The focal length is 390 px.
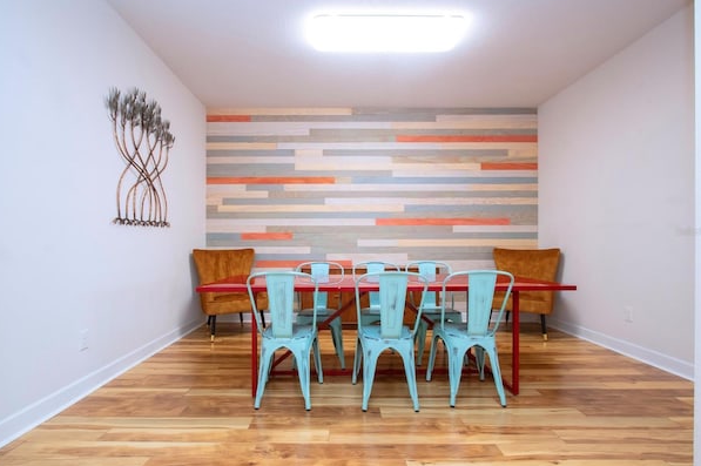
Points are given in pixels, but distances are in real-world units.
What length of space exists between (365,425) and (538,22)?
311 cm

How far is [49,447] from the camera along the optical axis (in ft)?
6.13

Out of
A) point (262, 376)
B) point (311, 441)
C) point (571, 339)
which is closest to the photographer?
point (311, 441)

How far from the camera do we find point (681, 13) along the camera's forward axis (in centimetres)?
293

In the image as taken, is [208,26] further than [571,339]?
No

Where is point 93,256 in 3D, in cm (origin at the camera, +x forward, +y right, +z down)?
(256, -173, 16)

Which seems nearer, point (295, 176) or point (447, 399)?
point (447, 399)

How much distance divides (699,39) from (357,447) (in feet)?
6.74

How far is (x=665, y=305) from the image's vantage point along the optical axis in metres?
3.11

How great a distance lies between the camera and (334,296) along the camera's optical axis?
4.11 meters

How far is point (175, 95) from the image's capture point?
395 cm

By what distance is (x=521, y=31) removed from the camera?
3.10 metres

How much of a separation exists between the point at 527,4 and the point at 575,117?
190 centimetres

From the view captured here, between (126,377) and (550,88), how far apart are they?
4.93 m

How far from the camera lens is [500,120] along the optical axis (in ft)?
16.2

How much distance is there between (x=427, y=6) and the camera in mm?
2782

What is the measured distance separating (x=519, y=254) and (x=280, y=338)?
3264 millimetres

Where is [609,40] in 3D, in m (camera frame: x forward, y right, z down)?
(3.33, 2.20, -1.63)

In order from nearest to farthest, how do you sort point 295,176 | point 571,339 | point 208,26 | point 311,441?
point 311,441, point 208,26, point 571,339, point 295,176

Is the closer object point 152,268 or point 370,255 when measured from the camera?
point 152,268

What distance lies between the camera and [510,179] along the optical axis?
194 inches

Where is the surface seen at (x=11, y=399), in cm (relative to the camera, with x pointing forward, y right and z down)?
(191, -171, 84)

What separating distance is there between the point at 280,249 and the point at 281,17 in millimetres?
2722
